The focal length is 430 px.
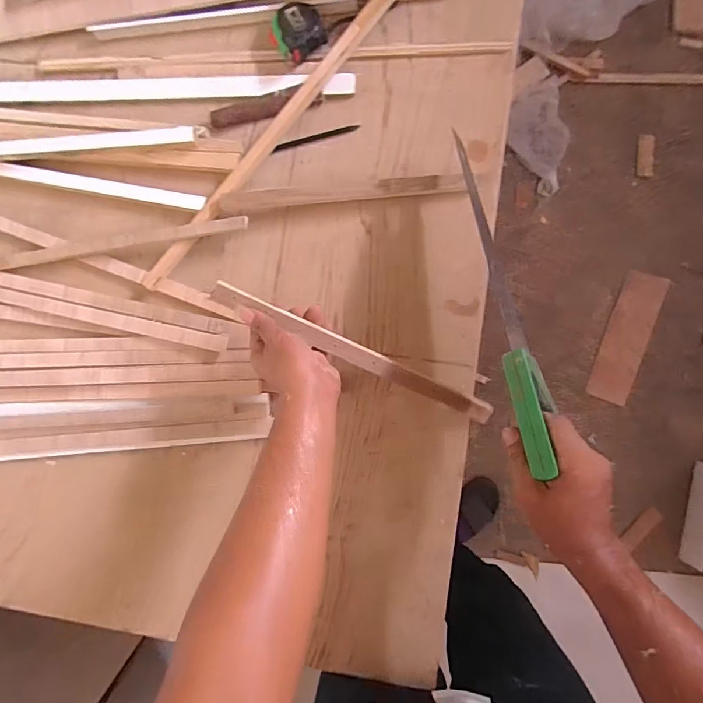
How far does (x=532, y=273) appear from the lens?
136.8 cm

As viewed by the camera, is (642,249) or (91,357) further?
(642,249)

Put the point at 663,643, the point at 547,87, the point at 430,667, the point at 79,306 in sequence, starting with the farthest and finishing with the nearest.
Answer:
the point at 547,87 > the point at 79,306 > the point at 430,667 > the point at 663,643

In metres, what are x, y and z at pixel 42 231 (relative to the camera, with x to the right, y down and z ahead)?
(-0.452, -0.175, 0.633)

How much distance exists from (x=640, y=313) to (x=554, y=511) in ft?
3.86

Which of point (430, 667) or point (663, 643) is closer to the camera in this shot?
point (663, 643)

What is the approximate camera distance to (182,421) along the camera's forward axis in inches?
23.56

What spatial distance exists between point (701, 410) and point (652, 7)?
1216 mm

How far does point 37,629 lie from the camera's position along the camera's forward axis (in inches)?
41.96

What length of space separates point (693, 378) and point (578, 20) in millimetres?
1095

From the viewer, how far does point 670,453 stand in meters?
1.36

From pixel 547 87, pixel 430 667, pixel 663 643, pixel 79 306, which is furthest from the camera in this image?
pixel 547 87

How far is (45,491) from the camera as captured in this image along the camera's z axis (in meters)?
0.63

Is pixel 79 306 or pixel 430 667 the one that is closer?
pixel 430 667

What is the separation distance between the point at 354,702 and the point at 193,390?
46.1 centimetres

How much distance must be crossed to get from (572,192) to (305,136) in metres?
1.07

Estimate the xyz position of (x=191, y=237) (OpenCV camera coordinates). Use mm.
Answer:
(-221, -158, 599)

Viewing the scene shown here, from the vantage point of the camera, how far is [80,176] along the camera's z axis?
0.64 metres

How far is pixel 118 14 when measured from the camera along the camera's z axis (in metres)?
0.63

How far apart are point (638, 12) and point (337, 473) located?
65.14 inches

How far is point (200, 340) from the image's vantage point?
0.59 meters

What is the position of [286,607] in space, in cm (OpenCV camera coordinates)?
(-5.0, 19.8, 33.6)

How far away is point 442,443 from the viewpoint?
1.896ft
